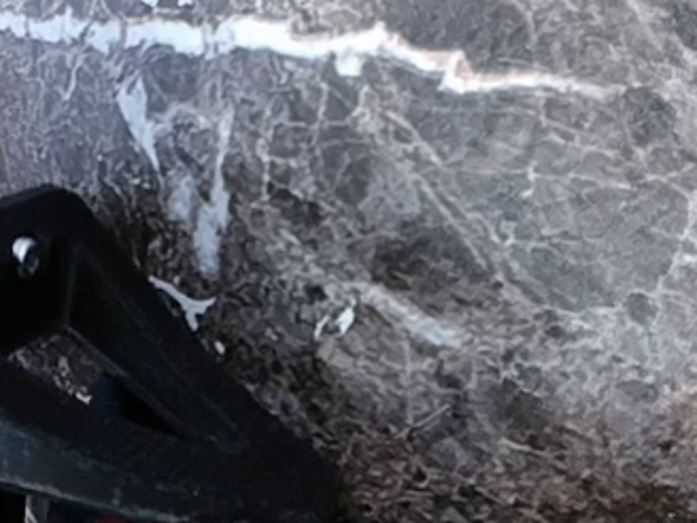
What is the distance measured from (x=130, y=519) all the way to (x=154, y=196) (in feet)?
0.209

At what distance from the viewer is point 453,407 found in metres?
0.094

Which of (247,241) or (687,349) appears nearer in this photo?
(687,349)

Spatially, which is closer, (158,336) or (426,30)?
(426,30)

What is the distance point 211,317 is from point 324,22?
0.053 meters

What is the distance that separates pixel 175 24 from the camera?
121 millimetres

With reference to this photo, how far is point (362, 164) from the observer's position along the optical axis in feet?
0.327

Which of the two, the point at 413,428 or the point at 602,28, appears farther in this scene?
the point at 413,428

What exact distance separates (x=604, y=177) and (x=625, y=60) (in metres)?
0.013

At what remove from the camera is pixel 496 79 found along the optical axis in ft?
0.280

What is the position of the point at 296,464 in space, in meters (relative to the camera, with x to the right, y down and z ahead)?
(-0.007, 0.029, 0.100)

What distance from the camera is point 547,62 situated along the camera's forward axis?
8.1 centimetres

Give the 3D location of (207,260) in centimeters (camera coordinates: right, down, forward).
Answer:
(-2.4, 0.0, 12.2)

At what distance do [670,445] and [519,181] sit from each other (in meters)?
0.035

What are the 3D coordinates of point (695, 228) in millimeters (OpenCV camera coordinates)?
(37, -3, 72)

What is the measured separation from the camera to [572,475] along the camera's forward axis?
0.083 meters

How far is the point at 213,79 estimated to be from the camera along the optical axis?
0.383 ft

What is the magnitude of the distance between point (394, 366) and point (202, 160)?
0.049 m

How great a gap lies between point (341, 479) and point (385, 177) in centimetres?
4.5

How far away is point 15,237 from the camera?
112 millimetres

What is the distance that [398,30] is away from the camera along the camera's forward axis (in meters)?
0.093
